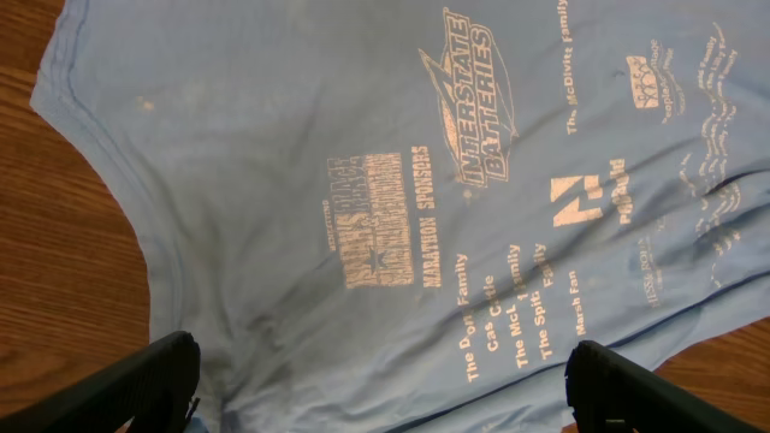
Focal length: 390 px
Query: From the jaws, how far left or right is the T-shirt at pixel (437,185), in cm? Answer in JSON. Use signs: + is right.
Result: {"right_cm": 3.4}
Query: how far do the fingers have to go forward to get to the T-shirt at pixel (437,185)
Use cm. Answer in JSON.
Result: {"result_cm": 17.5}
